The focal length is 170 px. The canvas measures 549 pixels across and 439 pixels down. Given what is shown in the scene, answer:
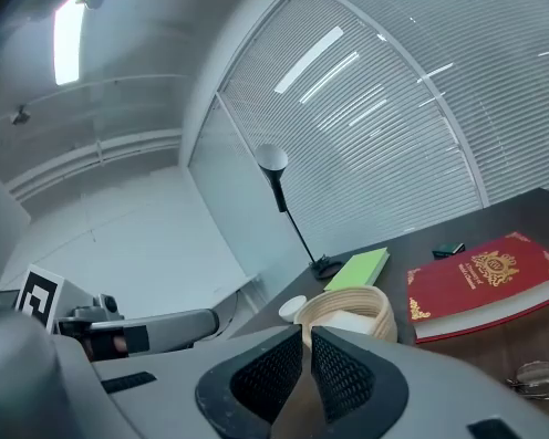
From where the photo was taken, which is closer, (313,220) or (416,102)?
(416,102)

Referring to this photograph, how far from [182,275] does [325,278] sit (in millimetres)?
1674

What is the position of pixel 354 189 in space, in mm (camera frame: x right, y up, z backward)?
(408, 165, -802)

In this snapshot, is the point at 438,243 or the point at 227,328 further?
the point at 227,328

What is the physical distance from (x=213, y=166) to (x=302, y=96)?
3.845 feet

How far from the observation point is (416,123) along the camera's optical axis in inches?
20.38

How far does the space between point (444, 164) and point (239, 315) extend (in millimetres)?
2161

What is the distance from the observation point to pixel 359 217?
2.690 feet

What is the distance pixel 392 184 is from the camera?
66.1cm

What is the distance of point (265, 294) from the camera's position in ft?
6.051

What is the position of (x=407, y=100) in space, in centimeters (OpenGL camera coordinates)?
(53.6, 54.6, -51.3)

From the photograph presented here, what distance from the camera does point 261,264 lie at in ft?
5.477

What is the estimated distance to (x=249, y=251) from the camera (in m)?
1.741

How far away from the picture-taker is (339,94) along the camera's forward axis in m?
0.715

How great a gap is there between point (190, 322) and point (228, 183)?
1.593 m

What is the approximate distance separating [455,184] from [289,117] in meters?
0.939

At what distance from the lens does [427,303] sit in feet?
0.569

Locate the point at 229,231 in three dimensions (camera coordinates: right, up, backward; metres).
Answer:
(-0.507, -0.131, -1.899)

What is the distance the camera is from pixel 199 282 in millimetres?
1767

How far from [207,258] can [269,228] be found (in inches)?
38.32

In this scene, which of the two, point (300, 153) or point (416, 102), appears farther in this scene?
point (300, 153)

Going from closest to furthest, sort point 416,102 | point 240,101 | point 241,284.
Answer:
1. point 416,102
2. point 240,101
3. point 241,284

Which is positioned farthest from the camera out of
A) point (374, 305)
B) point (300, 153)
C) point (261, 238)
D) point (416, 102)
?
point (261, 238)
